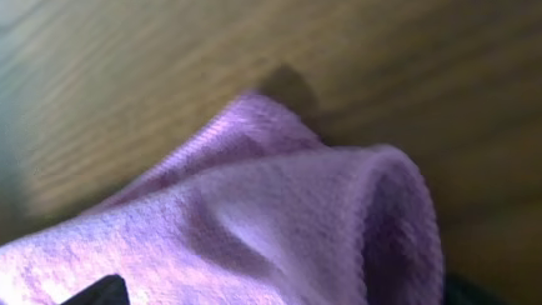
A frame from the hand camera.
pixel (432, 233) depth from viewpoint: 8.5 cm
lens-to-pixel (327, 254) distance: 8.0 cm
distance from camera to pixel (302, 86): 12.2 cm
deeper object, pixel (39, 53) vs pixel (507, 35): pixel (39, 53)
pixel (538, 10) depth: 8.5 cm
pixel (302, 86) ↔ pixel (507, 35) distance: 5.5 cm
